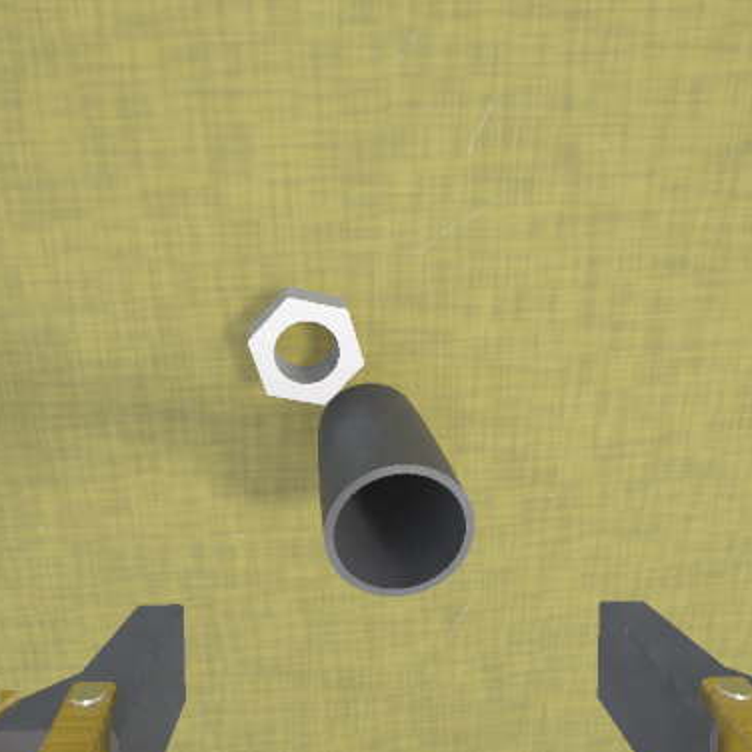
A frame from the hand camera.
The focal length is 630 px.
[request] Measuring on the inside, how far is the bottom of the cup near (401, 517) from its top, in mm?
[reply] Approximately 69 millimeters.
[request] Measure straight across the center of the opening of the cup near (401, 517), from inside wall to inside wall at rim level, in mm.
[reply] Approximately 42 millimeters.
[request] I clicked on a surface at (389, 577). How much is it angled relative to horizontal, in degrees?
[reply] Approximately 90 deg.
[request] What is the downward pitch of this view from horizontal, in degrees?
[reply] Approximately 68 deg.
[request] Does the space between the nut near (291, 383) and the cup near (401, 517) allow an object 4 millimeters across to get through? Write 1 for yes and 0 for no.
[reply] 1
